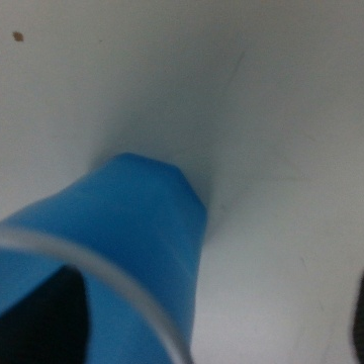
Prompt: Compute the x-y correction (end-effector frame, no approach) needed to point the gripper at the cup at (115, 263). Reply in plain English.
Response: Shift 26 millimeters left and 11 millimeters up.

